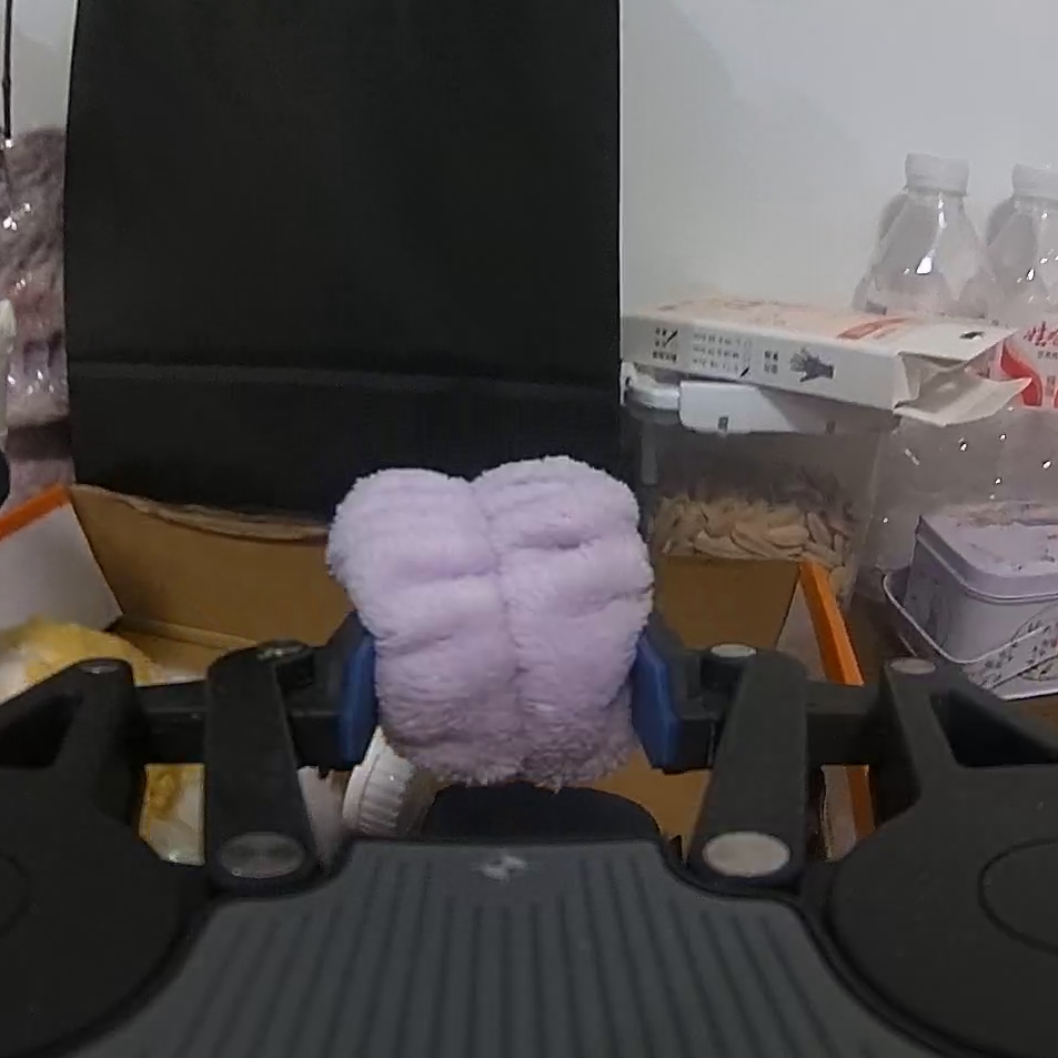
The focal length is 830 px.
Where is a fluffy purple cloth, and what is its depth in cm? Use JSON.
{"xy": [502, 596], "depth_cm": 12.2}
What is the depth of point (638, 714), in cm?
11.6
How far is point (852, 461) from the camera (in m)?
0.31
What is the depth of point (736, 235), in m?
0.40
